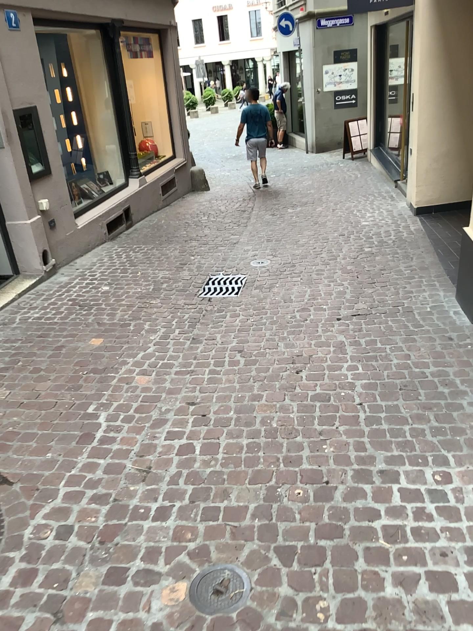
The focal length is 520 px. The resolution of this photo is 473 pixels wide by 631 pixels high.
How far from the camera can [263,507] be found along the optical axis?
2092 mm

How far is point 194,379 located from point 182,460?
77 cm

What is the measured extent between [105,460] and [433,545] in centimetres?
146

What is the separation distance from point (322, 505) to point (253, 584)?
0.44 meters

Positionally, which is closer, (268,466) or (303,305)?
(268,466)

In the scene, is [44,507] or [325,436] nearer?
[44,507]

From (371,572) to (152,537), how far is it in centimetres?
82

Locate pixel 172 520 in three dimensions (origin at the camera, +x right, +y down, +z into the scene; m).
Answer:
(-0.25, 0.84, 2.08)

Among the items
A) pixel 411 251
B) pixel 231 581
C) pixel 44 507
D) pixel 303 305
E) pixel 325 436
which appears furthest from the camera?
pixel 411 251

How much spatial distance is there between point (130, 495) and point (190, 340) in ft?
5.08

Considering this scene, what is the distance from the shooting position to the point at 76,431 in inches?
107

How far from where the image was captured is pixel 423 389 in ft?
9.11

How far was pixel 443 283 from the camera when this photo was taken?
418 centimetres

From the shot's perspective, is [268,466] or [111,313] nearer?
[268,466]

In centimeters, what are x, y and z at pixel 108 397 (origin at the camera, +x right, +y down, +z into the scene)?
(-74, 51, 302)

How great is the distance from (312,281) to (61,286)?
2.36 metres

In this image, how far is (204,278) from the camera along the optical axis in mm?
4906

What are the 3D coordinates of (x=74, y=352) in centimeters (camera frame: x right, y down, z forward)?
(-111, 30, 359)

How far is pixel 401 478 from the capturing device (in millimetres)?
2156

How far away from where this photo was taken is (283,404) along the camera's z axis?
2791mm

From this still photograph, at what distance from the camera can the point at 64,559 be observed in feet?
6.37

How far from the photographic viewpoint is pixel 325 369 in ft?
10.1

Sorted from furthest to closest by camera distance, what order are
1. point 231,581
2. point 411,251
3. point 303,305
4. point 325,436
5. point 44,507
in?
point 411,251, point 303,305, point 325,436, point 44,507, point 231,581
